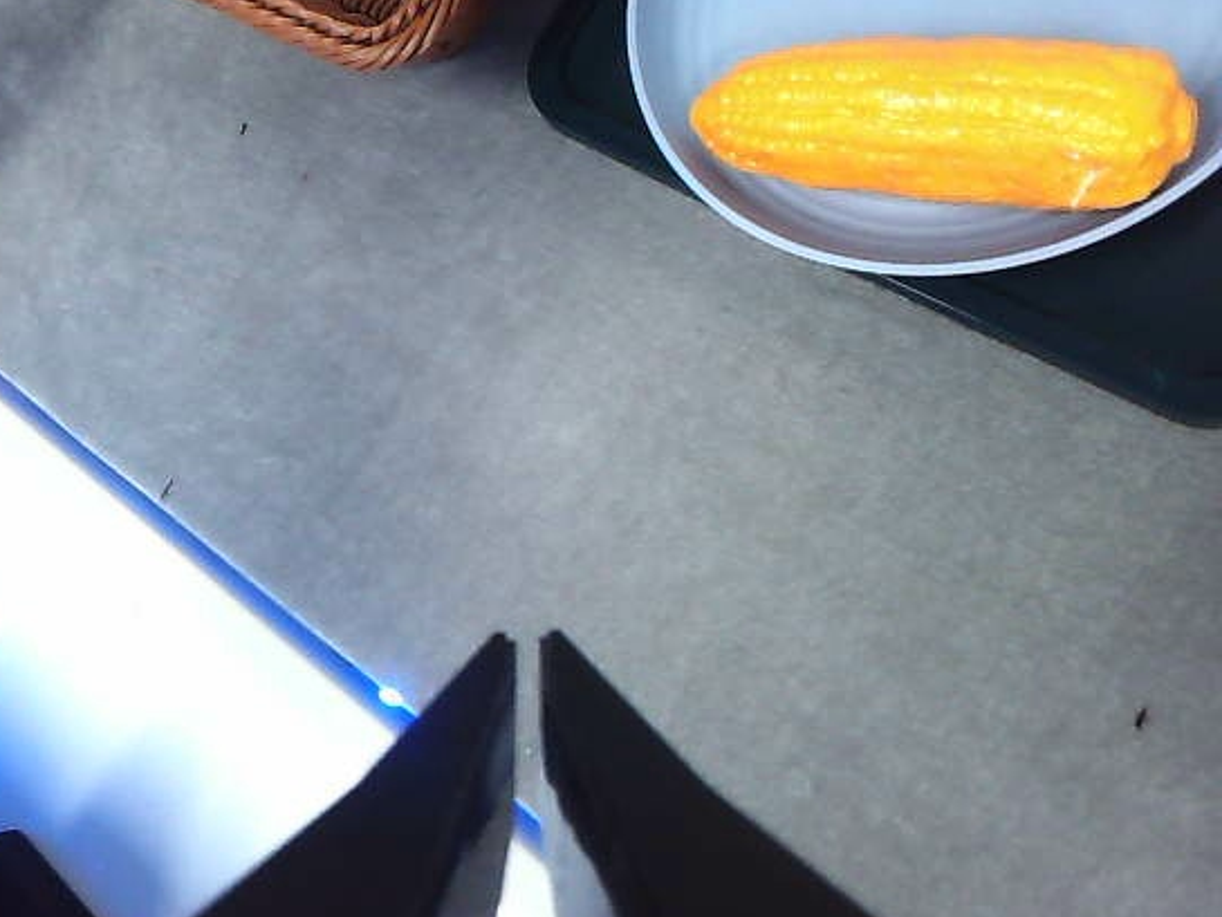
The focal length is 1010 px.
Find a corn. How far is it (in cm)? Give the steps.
Pixel: (1005, 119)
Edge pixels: (939, 197), (948, 38)
Span in the image = sqrt((948 - 939)^2 + (197 - 38)^2) = 159 px
Real span ≈ 4.4 cm
Depth = focal length * real span / span in the image = 1010 * 4.4 / 159 = 27.9 cm
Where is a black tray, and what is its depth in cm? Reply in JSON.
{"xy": [1124, 310], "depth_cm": 29.3}
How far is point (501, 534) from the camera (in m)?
0.357
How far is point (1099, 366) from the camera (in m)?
0.290
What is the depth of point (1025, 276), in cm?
30.5
